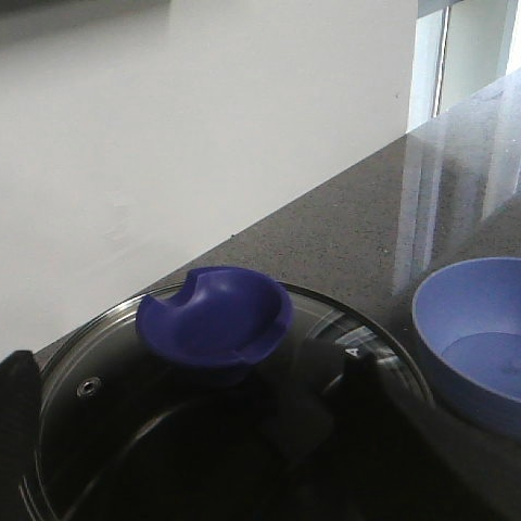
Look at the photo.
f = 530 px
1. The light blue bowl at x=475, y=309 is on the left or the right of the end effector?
Right
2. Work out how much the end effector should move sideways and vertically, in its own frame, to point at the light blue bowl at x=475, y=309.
Right: 22.0 cm, down: 12.4 cm
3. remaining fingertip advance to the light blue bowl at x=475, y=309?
26.7 cm
